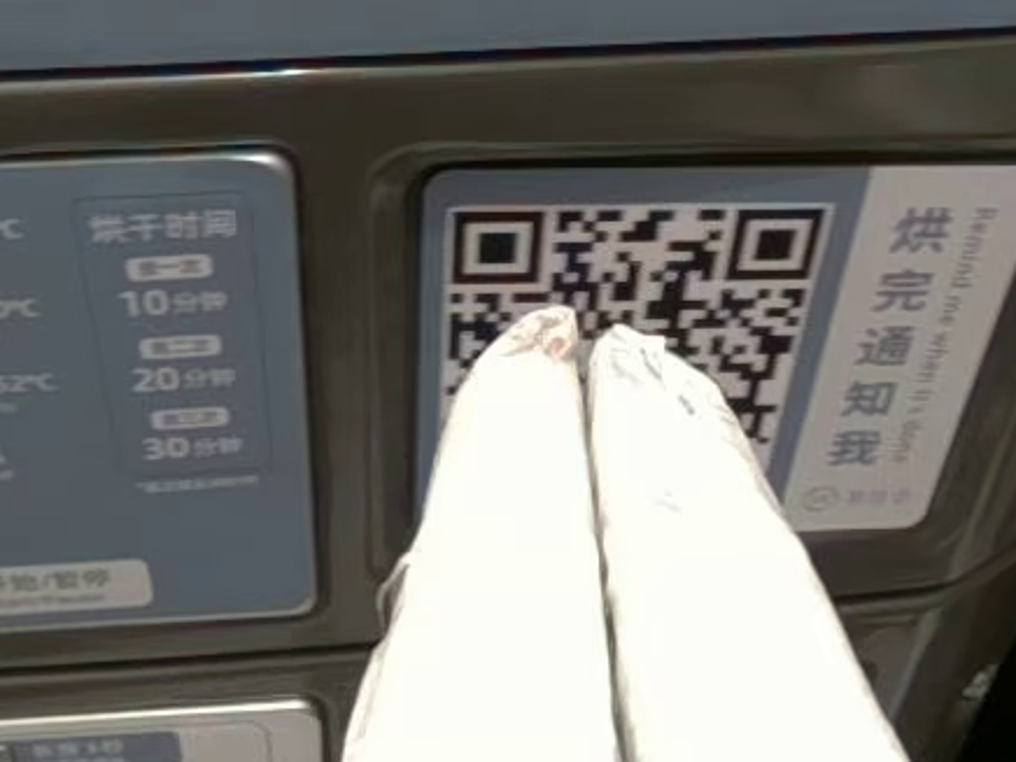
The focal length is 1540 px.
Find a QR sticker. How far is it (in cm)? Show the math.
Position in the image: (674, 269)
Edge pixels: (447, 269), (805, 335)
Size in pixels = sqrt((805 - 447)**2 + (335 - 269)**2) = 364 px
Real size ~ 6.4 cm
Depth = focal length * real size / size in pixels = 1540 * 6.4 / 364 = 27.1 cm
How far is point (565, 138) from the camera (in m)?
0.23
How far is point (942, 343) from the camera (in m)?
0.27
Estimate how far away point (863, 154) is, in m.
0.24
